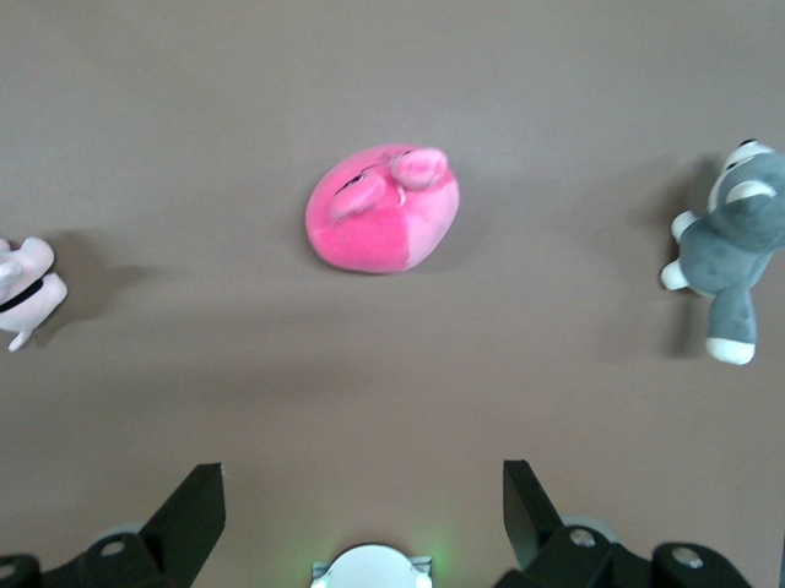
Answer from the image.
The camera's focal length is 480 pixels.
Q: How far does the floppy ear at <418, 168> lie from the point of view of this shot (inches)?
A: 18.4in.
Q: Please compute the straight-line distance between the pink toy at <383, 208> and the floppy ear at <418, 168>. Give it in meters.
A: Roughly 0.061m in a straight line.
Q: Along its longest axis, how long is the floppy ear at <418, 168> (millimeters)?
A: close to 54mm
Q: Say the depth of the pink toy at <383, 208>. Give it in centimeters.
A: 50.3cm, roughly.
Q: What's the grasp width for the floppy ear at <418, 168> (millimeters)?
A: That'd be about 38mm.
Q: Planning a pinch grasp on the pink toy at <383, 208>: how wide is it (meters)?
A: Around 0.179m across.
